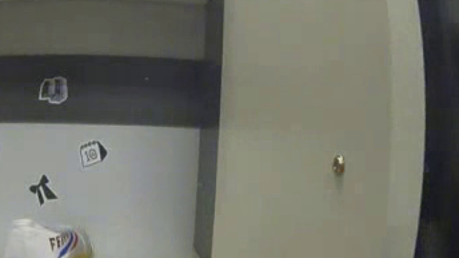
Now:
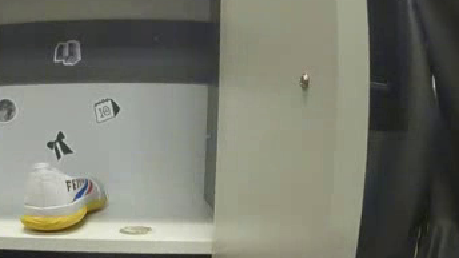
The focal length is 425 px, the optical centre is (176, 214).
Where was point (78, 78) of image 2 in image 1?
[63, 117]
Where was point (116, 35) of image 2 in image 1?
[106, 72]
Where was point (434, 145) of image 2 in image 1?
[426, 185]
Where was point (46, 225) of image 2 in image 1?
out of view
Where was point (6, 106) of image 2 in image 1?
out of view
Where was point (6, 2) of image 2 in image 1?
out of view
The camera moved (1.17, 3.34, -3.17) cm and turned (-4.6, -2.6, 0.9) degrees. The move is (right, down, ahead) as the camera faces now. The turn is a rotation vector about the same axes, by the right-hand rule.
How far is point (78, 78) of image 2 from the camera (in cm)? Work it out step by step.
Same point in image 1: (63, 117)
Lens distortion: too large to triangulate
Depth by eye: about 62.3 cm
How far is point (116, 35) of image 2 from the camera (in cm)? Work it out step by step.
Same point in image 1: (106, 72)
Lens distortion: too large to triangulate
Depth by eye: about 61.1 cm
